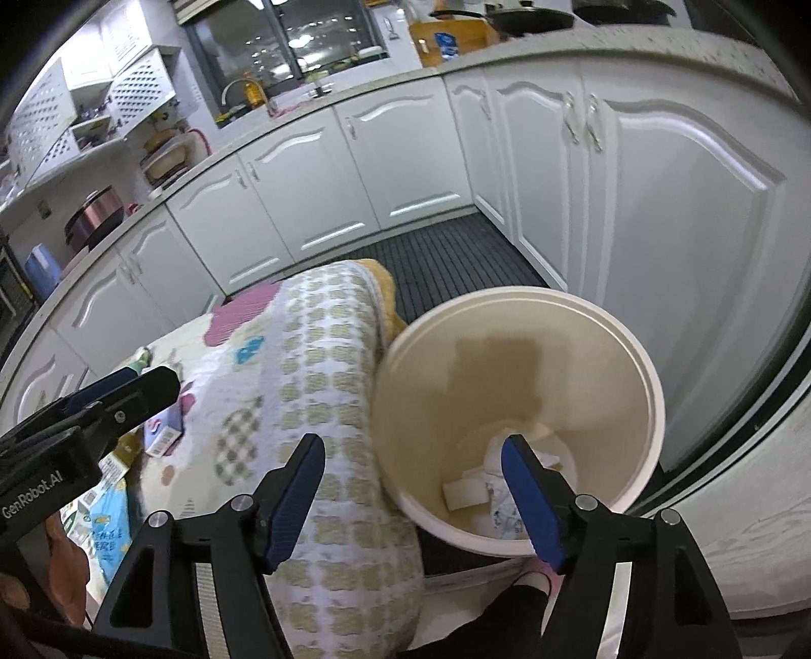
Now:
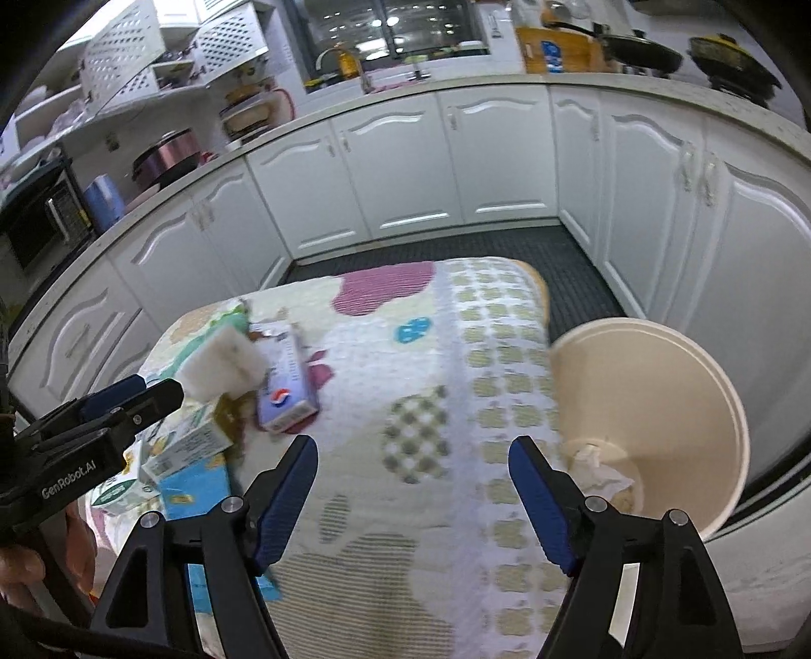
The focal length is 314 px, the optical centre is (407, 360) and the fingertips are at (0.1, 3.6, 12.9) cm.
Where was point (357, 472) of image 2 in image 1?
[198, 481]
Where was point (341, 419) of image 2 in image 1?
[194, 438]
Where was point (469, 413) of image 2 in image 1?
[275, 418]
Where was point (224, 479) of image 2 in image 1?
[126, 500]
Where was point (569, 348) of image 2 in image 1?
[437, 330]
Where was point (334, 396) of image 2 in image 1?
[193, 419]
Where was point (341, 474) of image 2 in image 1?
[189, 484]
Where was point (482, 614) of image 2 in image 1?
[281, 610]
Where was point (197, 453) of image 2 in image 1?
[108, 481]
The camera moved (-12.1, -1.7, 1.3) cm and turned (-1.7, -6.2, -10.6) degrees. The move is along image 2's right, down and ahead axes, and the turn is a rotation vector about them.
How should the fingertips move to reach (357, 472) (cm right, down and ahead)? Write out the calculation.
Same point in image 1: (198, 481)
Lens distortion: too large to triangulate
Estimated depth ~ 20.0 cm
Right of the camera ~ -3.4 cm
Down from the camera ~ 7.5 cm
Offset = (right, down, depth) - fingertips = (-3.4, 7.5, 20.0) - (0.1, 3.6, 12.9) = (-3.5, 3.9, 7.1) cm
Between the fingers? no
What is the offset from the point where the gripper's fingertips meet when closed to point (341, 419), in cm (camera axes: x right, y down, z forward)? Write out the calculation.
Same point in image 1: (194, 438)
Lens distortion: too large to triangulate
Estimated depth ~ 23.3 cm
Right of the camera ~ -5.1 cm
Down from the camera ~ 4.5 cm
Offset = (right, down, depth) - fingertips = (-5.1, 4.5, 23.3) - (0.1, 3.6, 12.9) = (-5.2, 0.9, 10.4) cm
Between the fingers? no
